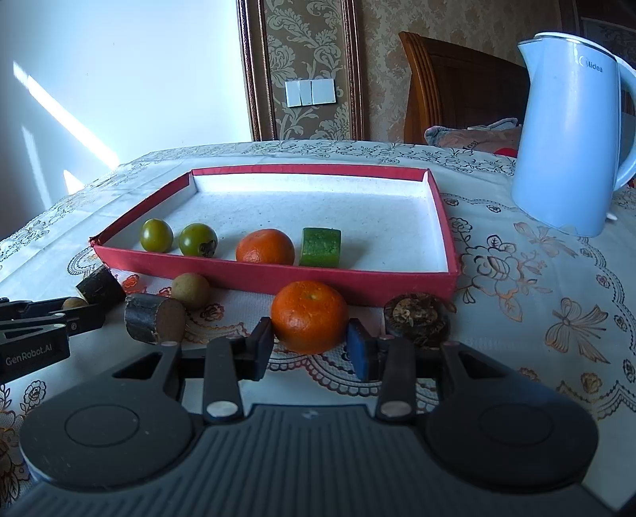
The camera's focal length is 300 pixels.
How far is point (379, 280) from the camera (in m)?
0.173
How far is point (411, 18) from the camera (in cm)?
91.1
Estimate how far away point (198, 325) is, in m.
0.192
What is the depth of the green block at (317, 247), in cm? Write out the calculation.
Real span ≈ 2.7 cm
Edges: (301, 246), (340, 249)
Span in the image = √((340 − 301)² + (249 − 246)²) = 39 px
Distance from the camera = focal length × real span ÷ span in the image = 300 × 2.7 ÷ 39 = 20.8 cm
